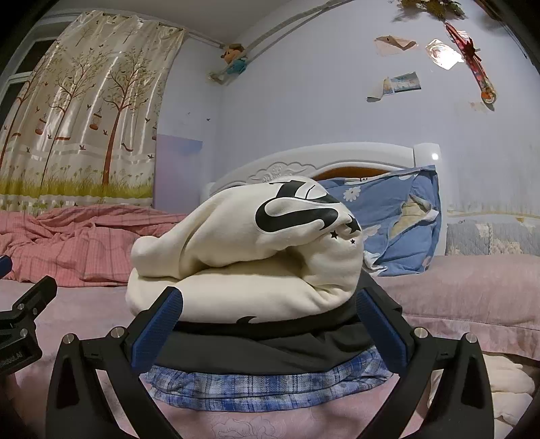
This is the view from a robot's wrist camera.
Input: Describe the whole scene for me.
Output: A bedroom is seen from low over a bed with pink bedding, with a pile of fabrics in the middle and a white headboard behind it. Curtains printed with trees hang on the left, and a few decorations are stuck to the pale wall. Black gripper parts show along the edges of the view.
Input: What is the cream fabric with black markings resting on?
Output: It is resting on a stack of folded dark fabric with a blue patterned cloth at the bottom.
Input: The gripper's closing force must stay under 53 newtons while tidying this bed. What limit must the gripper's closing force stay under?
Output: It must stay under 53 newtons.
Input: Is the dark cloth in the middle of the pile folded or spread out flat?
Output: The dark cloth is folded.
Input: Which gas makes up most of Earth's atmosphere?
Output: Nitrogen makes up most of Earth's atmosphere.
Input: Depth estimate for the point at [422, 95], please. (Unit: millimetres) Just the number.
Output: 509
